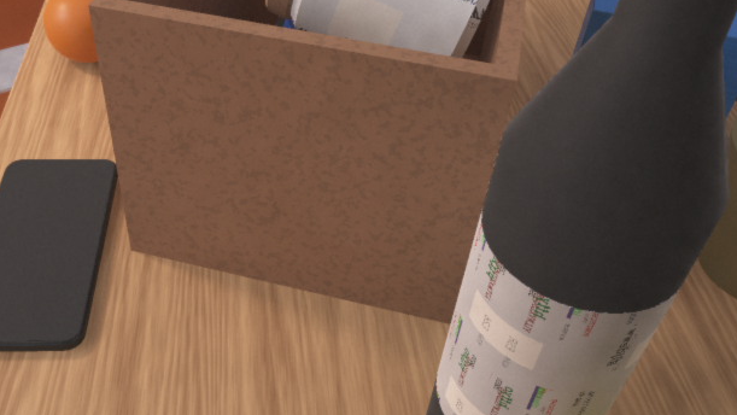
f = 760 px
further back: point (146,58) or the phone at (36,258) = The phone at (36,258)
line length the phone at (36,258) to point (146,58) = 159 mm
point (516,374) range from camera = 301 mm
